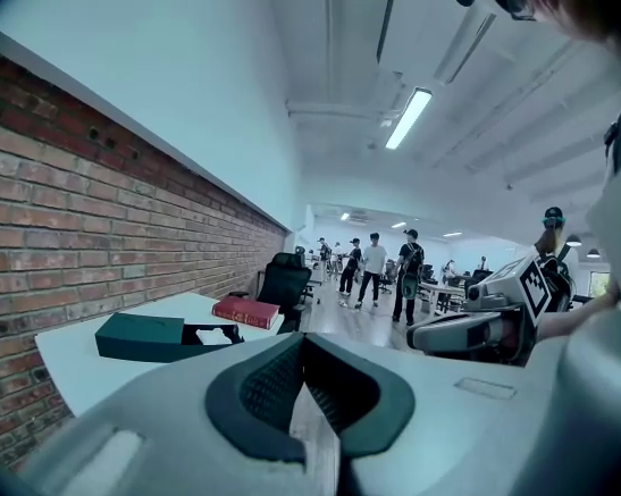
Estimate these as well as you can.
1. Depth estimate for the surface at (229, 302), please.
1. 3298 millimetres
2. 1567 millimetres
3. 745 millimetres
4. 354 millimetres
3. 745 millimetres
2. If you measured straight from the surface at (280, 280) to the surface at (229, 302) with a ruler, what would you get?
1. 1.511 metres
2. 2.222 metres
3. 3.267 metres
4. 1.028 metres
4. 1.028 metres
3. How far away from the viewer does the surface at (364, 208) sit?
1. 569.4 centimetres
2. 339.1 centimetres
2. 339.1 centimetres
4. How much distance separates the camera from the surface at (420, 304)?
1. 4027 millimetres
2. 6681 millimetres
1. 4027 millimetres
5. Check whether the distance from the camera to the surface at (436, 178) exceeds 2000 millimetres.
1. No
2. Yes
2. Yes
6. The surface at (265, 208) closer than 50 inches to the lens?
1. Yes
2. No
2. No
